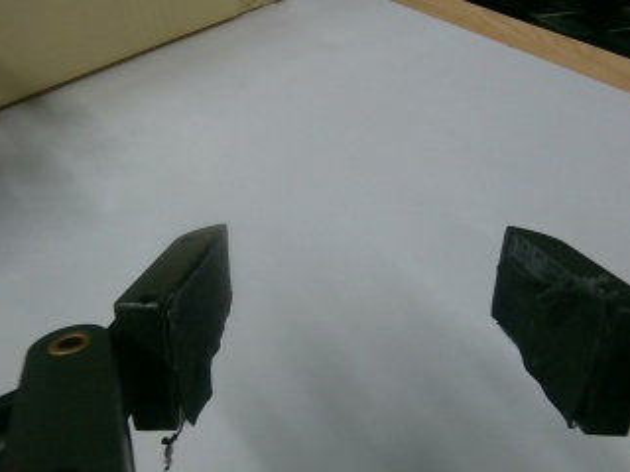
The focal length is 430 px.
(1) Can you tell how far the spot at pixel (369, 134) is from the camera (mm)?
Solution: about 308 mm
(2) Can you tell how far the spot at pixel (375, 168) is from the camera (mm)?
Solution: about 285 mm
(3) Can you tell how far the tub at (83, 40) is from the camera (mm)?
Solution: about 343 mm
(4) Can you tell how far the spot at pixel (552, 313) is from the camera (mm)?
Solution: about 80 mm
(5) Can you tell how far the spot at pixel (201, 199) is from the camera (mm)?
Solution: about 273 mm
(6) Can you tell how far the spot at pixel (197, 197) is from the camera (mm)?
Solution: about 274 mm
